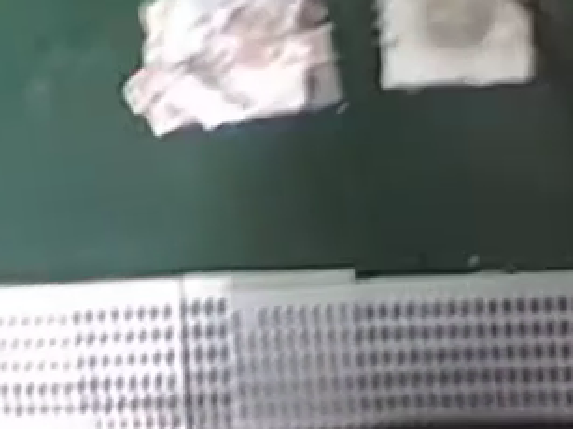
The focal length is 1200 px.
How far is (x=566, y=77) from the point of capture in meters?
0.41

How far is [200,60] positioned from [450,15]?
8.2 cm

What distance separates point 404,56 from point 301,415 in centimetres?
12.4

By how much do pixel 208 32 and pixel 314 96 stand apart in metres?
0.04

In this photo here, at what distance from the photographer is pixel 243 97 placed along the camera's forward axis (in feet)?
1.30

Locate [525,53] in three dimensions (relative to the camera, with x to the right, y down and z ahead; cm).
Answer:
(7.6, -5.1, 39.2)

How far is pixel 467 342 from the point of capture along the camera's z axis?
0.40 meters

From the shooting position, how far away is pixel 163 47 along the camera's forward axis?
1.302ft

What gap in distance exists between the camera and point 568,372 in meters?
0.40

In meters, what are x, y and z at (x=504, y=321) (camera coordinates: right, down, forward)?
(0.071, 0.035, 0.400)

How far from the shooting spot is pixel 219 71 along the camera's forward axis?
1.298 ft

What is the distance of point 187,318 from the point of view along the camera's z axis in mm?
406

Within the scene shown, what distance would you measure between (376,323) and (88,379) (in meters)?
0.10

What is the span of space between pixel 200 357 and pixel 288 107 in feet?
0.29

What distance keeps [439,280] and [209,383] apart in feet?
0.28

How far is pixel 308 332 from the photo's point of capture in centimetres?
40.5

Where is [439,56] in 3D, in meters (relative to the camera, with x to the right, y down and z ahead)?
(0.049, -0.051, 0.395)

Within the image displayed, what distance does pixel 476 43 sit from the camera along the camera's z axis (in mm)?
393
